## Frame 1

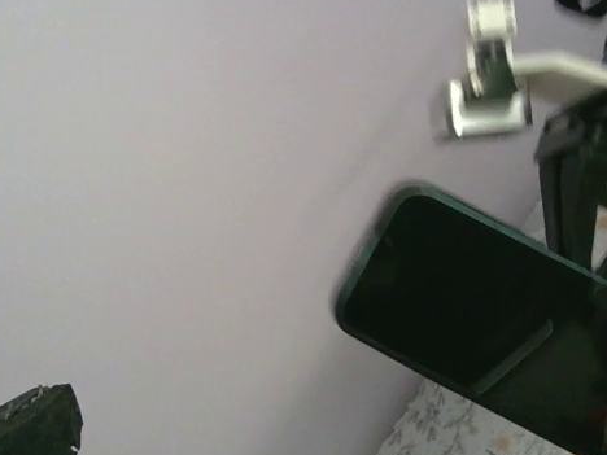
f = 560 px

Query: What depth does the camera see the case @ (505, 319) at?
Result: 24.1 cm
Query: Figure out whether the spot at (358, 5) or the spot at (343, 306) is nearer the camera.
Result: the spot at (343, 306)
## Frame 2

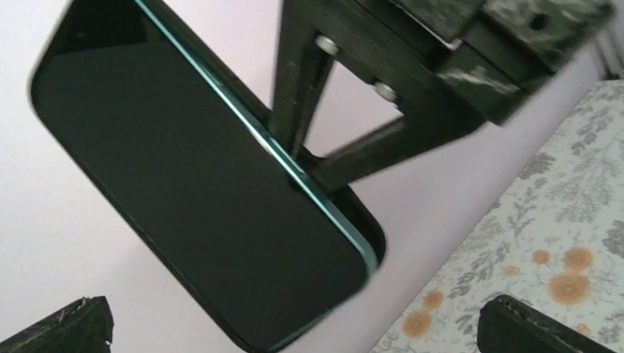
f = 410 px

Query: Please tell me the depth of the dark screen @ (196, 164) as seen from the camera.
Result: 14.8 cm
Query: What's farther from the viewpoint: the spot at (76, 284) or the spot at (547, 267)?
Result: the spot at (547, 267)
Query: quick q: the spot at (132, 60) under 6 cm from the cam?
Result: no
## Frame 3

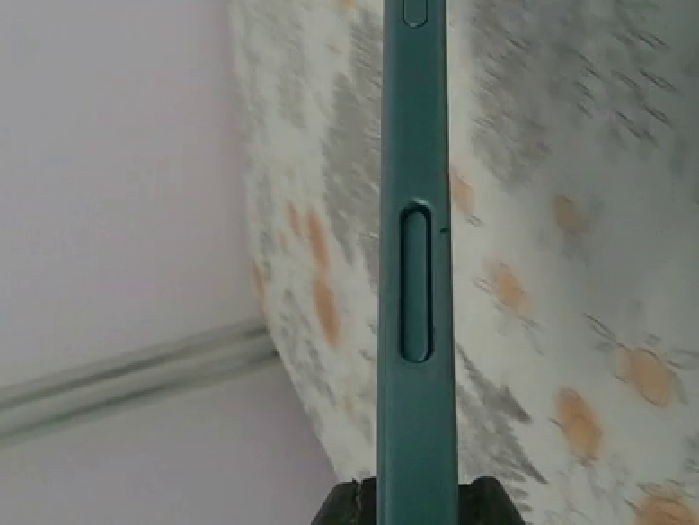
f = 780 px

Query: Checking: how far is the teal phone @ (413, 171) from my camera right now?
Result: 8.9 cm
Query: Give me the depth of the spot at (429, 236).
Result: 8.6 cm
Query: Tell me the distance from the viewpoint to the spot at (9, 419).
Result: 56.1 cm
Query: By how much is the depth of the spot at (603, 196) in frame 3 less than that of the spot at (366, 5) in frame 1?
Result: 41.7 cm
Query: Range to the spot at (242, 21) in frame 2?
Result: 43.6 cm
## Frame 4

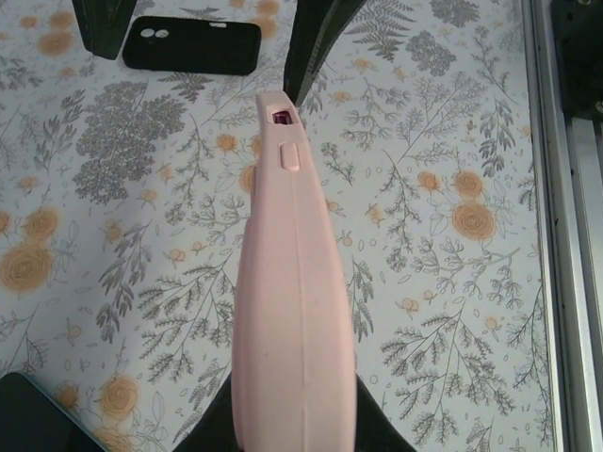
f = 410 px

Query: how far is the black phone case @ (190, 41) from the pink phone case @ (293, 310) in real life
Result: 47.6 cm
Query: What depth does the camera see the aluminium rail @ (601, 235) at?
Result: 38.3 cm
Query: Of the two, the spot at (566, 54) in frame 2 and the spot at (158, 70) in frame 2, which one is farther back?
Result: the spot at (158, 70) in frame 2
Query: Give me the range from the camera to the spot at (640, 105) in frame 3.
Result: 15.0 cm
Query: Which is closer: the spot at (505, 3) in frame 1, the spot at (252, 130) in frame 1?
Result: the spot at (505, 3) in frame 1
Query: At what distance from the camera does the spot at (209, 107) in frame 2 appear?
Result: 14.0 cm
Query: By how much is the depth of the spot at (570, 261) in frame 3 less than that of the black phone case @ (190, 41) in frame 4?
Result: 27.6 cm
